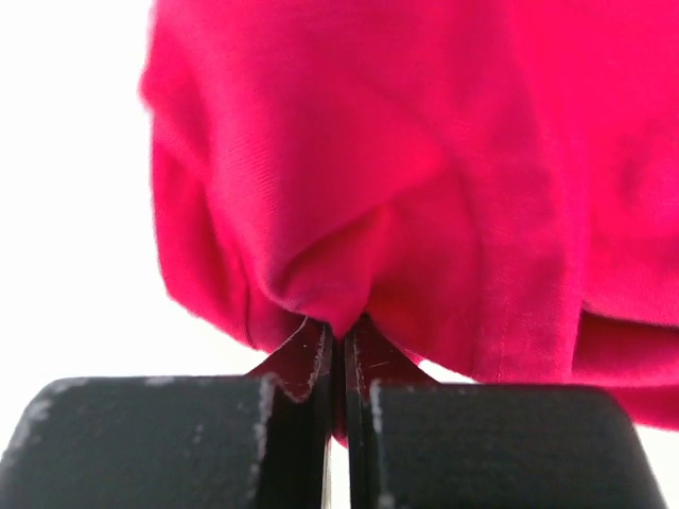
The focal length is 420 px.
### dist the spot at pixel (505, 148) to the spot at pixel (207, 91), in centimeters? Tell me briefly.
Around 8.4 cm, point to point.

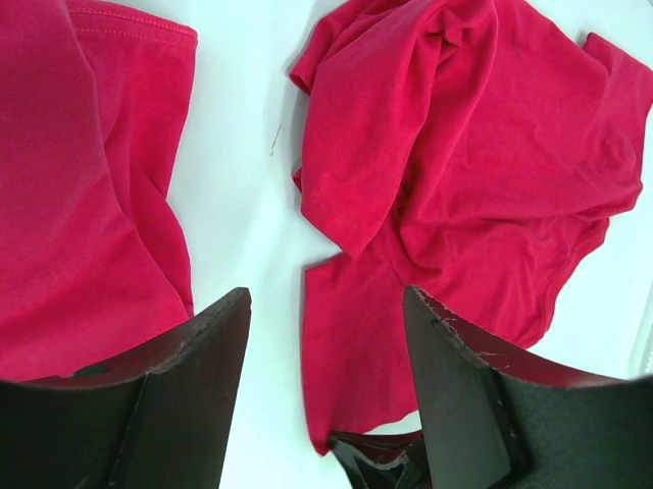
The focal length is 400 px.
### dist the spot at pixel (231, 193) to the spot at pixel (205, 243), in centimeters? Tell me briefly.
Around 4.1 cm, point to point.

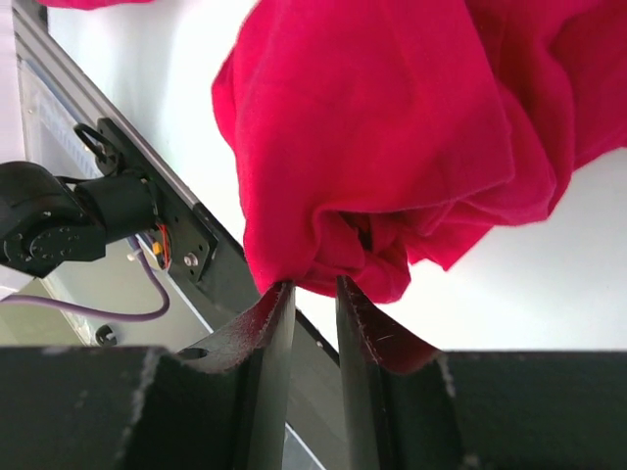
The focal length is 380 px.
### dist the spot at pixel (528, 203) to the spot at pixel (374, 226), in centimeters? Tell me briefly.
Around 6.2 cm, point to point.

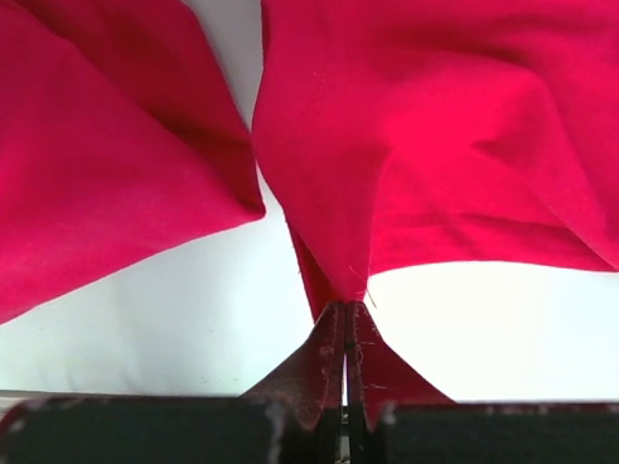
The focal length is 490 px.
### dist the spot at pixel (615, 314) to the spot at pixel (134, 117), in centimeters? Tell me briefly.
Around 27.8 cm, point to point.

